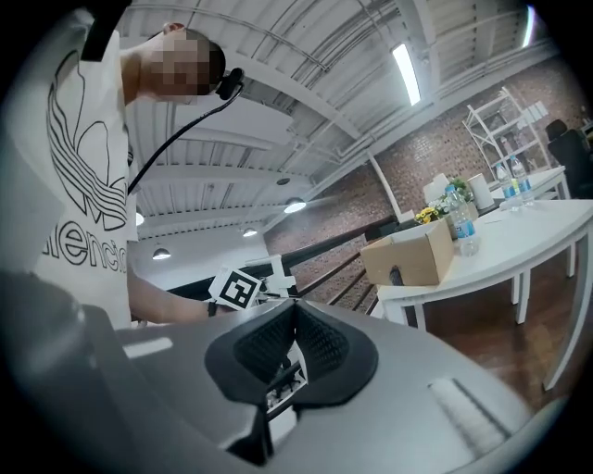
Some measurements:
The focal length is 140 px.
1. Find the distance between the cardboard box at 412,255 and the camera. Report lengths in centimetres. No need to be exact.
30 centimetres
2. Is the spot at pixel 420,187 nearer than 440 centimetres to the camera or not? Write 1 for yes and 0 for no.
1
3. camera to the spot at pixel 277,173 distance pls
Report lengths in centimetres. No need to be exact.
307 centimetres
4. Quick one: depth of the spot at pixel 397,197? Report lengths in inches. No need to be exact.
96 inches
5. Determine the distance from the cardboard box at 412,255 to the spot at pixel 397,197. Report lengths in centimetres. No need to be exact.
288 centimetres
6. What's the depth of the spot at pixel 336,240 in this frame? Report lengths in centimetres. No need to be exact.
99 centimetres
